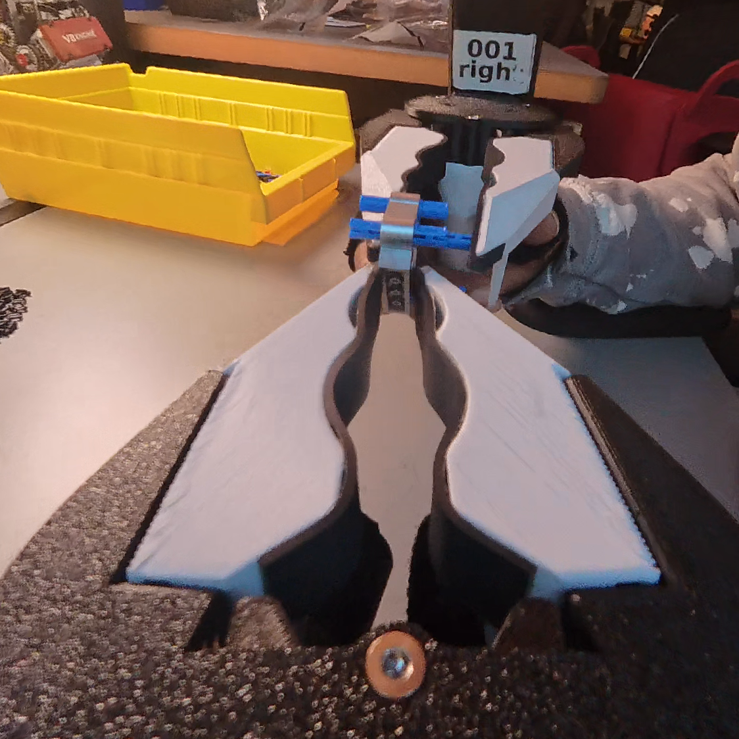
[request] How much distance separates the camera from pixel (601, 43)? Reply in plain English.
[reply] Looks like 3.517 m.
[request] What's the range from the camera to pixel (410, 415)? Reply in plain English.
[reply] Looks like 0.298 m.
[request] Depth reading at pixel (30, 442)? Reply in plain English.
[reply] Pixel (30, 442) sits about 0.272 m away.
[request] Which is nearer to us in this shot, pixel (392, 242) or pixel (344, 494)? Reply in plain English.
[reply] Pretty sure it's pixel (344, 494).
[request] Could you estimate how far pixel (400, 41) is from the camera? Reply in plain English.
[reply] The camera is 0.679 m from pixel (400, 41).
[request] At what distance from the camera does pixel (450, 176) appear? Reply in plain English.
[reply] Somewhere near 0.247 m.
